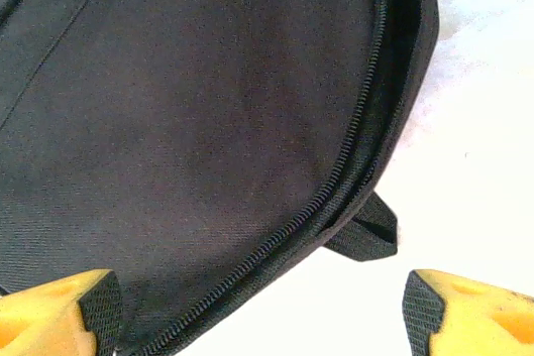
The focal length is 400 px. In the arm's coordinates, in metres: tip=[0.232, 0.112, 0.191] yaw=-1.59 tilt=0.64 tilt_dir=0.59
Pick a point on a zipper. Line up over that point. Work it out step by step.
Zipper: pixel (326, 191)
Spot straight below the gripper: (322, 244)
Offset right in the picture ~ 0.002 m
Offset up in the picture ~ 0.019 m
Picture right, in the arm's axes = (cos(yaw), sin(yaw)) = (cos(-1.59), sin(-1.59)) = (-0.019, -1.000)
Picture up, in the arm's axes = (-sin(yaw), cos(yaw)) = (1.000, -0.019)
Move = offset right * picture right + offset up * picture up = 0.002 * (-0.019, -1.000) + 0.019 * (1.000, -0.019) = (0.019, -0.002) m
New position = tip + move = (0.232, 0.112) + (0.019, -0.002) = (0.251, 0.110) m
Distance to move = sqrt(0.019**2 + (-0.002)**2) = 0.019 m
Already lined up (within 0.02 m)? 0.019 < 0.02, so yes
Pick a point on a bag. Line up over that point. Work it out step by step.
Bag: pixel (181, 75)
Spot straight below the gripper: (322, 244)
Offset right in the picture ~ -0.066 m
Offset up in the picture ~ 0.070 m
Picture right, in the arm's axes = (cos(yaw), sin(yaw)) = (cos(-1.59), sin(-1.59)) = (-0.019, -1.000)
Picture up, in the arm's axes = (-sin(yaw), cos(yaw)) = (1.000, -0.019)
Move = offset right * picture right + offset up * picture up = -0.066 * (-0.019, -1.000) + 0.070 * (1.000, -0.019) = (0.071, 0.065) m
New position = tip + move = (0.232, 0.112) + (0.071, 0.065) = (0.303, 0.177) m
Distance to move = sqrt(0.071**2 + 0.065**2) = 0.096 m
Already lined up (within 0.02 m)? 0.096 >= 0.02, so no
